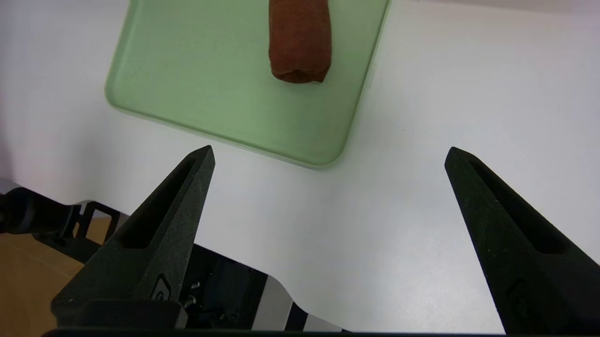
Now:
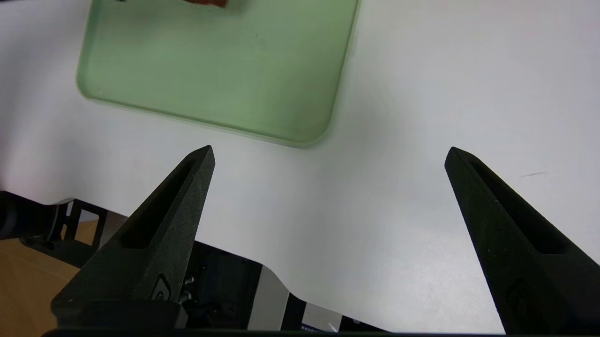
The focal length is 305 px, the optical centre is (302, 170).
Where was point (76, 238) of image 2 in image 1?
[87, 236]
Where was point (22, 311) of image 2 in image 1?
[18, 304]
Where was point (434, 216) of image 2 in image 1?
[434, 242]
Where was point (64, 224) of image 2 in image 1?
[77, 222]
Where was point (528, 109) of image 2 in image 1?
[525, 149]
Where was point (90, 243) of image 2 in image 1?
[101, 243]
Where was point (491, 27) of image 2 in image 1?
[495, 72]
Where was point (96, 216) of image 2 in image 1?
[109, 217]
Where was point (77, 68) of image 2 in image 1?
[106, 78]
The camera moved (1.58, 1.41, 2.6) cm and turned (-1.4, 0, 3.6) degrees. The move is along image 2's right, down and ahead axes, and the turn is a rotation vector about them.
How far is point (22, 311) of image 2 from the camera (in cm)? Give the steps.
In image 1: (18, 304)
Lens distortion: small
Without the rotation = (18, 304) rotated by (1.4, 0, -3.6) degrees = (30, 312)
Shift in x = 30 − 22 = 8 px, too small to triangulate
Depth ≈ 145.5 cm
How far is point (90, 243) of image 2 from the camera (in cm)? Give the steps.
In image 1: (101, 243)
Lens distortion: small
Without the rotation = (101, 243) rotated by (1.4, 0, -3.6) degrees = (107, 248)
Shift in x = 107 − 90 = 17 px
Pixels from centre = 107 − 302 = -195 px
Depth = (focal length × move right − pixels from centre × move ahead) ÷ shift = (305 × 1.58 − (-195) × 2.6) ÷ 17 = (481.9 − (-507)) ÷ 17 = 988.9 ÷ 17 = 58.2 cm
